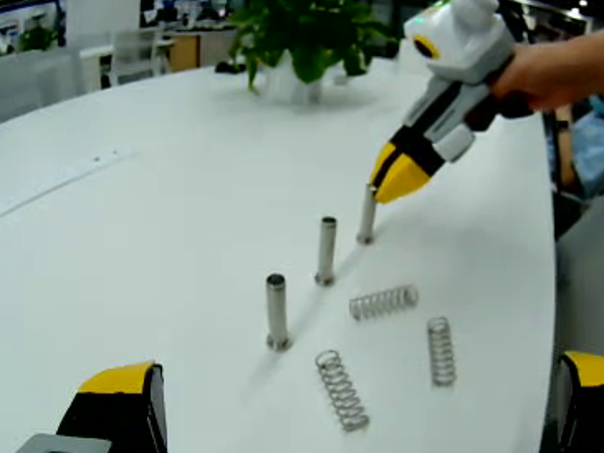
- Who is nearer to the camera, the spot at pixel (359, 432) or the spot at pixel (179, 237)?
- The nearer one is the spot at pixel (359, 432).
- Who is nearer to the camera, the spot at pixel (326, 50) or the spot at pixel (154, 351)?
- The nearer one is the spot at pixel (154, 351).
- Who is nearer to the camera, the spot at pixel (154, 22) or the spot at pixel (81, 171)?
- The nearer one is the spot at pixel (81, 171).
